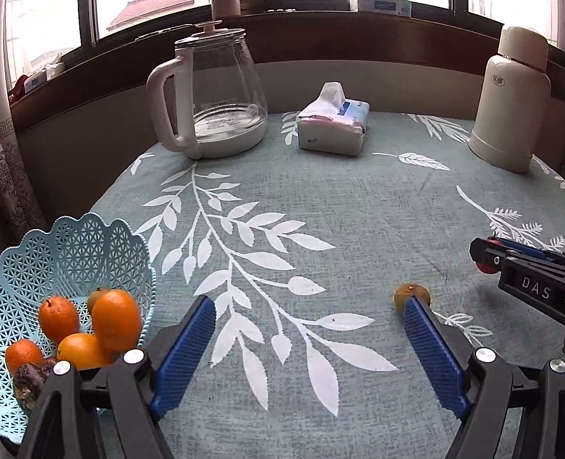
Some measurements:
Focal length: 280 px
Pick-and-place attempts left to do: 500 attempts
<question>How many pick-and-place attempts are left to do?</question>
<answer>500 attempts</answer>
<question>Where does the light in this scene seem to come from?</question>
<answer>Daylight seems to come in through the windows at the back.</answer>
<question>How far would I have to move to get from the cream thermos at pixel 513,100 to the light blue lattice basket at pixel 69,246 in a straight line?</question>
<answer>60.7 centimetres</answer>
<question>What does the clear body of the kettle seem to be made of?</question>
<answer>Clear glass</answer>
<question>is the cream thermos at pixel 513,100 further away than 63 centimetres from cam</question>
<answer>No</answer>
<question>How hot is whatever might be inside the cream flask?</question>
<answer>I can't tell the temperature of anything inside the flask from a photo.</answer>
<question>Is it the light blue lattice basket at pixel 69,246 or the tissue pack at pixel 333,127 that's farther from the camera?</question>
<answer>The tissue pack</answer>
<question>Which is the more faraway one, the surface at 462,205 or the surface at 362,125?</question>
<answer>The surface at 362,125</answer>
